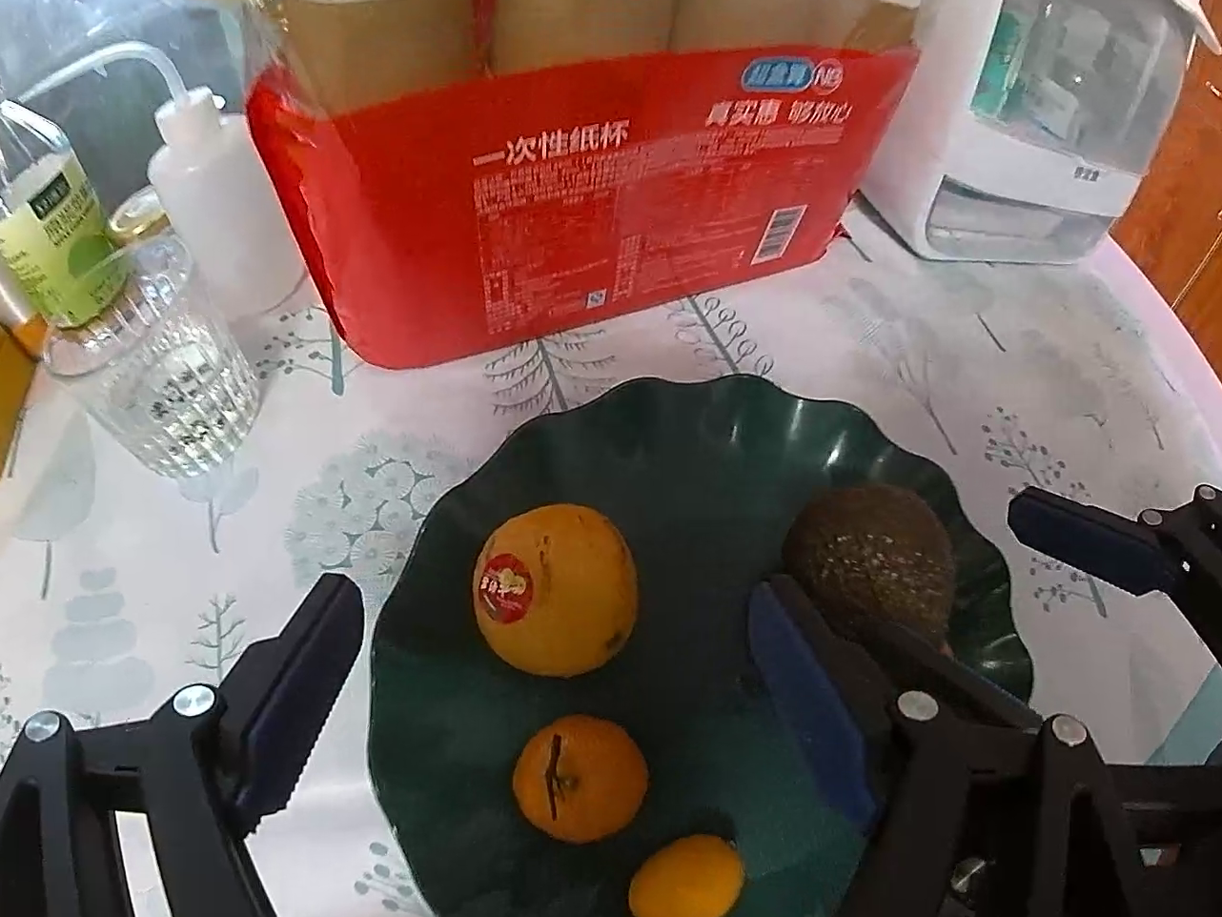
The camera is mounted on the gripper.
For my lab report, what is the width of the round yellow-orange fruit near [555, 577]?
My estimate is 4.8 centimeters.
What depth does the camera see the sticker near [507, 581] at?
About 16.2 centimeters.
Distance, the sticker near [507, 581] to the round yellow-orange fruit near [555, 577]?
Estimated: 1.4 centimeters.
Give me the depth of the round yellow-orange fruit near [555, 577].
Close to 15.8 centimeters.
